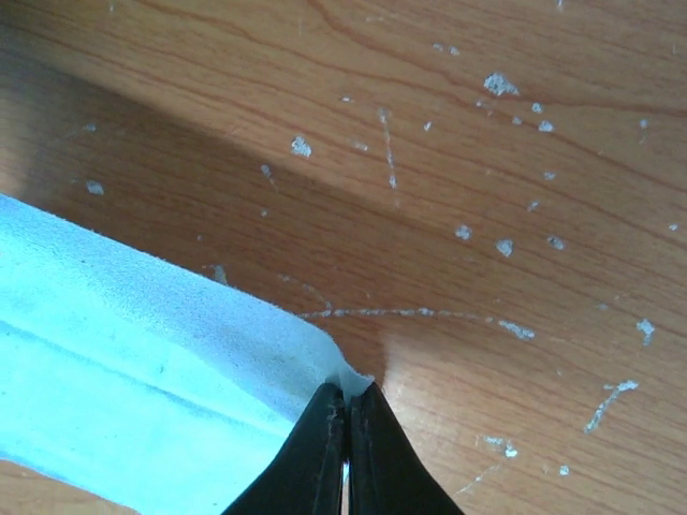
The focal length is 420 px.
Query: Compare the spot at pixel [593, 398] with the spot at pixel [145, 421]: which one is closer to the camera? Use a full sentence.
Result: The nearer to the camera, of the spot at pixel [593, 398] and the spot at pixel [145, 421], is the spot at pixel [593, 398].
Query: The spot at pixel [23, 246] and the spot at pixel [316, 116]: distance? Use a full sentence.
Result: The actual distance between the spot at pixel [23, 246] and the spot at pixel [316, 116] is close to 9.9 centimeters.
Query: Let me know the depth of the spot at pixel [217, 149]. Use a full sentence.
Result: Looking through the camera, the spot at pixel [217, 149] is about 12.4 centimeters away.
Query: what depth is the spot at pixel [218, 493] at
Use a full sentence.
Result: From the lens, the spot at pixel [218, 493] is about 14.4 centimeters away.
Query: Need the closer of the spot at pixel [364, 417] and the spot at pixel [23, 246] to the camera. Use a full sentence.
Result: When the spot at pixel [364, 417] and the spot at pixel [23, 246] are compared by distance to the camera, the closer is the spot at pixel [364, 417].
Query: the depth at the spot at pixel [316, 116]? Use a full sentence.
Result: As far as I can tell, the spot at pixel [316, 116] is 11.9 centimeters from the camera.
